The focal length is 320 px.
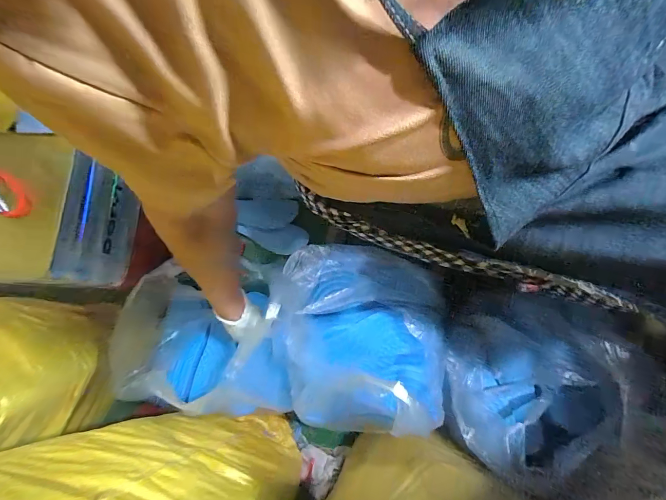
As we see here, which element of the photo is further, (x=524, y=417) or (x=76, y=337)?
(x=76, y=337)

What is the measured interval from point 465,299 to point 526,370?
0.16 m

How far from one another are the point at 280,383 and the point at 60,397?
1.238 ft

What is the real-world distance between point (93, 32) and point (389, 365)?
55.3 cm

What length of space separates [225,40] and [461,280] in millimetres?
594

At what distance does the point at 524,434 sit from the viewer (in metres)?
0.50

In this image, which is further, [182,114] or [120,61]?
[182,114]

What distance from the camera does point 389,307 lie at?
0.58 m

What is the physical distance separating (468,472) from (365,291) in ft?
1.08

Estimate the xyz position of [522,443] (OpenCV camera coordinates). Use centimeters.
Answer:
(30.1, 30.6, 49.5)

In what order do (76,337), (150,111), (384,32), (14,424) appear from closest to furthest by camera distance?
(384,32)
(150,111)
(14,424)
(76,337)

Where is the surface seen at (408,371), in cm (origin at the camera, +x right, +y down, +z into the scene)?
(13.2, 21.0, 54.6)

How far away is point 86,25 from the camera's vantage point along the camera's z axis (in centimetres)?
13.1

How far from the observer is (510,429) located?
1.664 feet

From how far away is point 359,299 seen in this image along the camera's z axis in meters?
0.59

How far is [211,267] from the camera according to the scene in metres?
0.48

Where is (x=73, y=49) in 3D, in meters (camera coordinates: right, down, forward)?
(-0.106, -0.082, 0.135)

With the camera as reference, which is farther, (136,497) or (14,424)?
(14,424)

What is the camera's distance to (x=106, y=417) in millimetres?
717

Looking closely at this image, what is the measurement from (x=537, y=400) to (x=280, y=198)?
1.940 feet

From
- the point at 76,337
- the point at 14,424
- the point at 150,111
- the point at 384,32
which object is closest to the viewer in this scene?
the point at 384,32

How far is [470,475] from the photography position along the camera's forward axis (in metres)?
0.50

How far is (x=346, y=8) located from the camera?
0.436 ft
